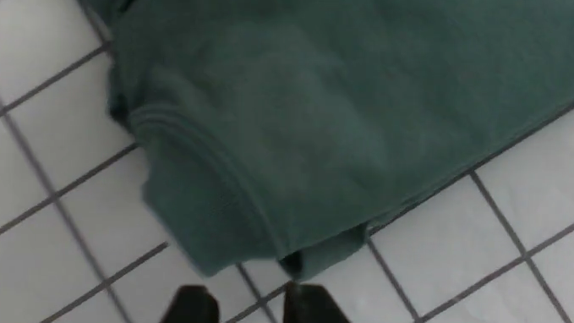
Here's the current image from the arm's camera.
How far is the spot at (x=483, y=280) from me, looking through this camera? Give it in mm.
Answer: 302 millimeters
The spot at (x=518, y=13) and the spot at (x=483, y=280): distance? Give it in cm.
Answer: 10.5 centimeters
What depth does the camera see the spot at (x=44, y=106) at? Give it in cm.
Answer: 29.4 centimeters
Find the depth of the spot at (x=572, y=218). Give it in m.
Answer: 0.303 meters
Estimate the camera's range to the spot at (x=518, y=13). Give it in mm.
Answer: 257 millimeters
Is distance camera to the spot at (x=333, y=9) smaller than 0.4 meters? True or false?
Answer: true
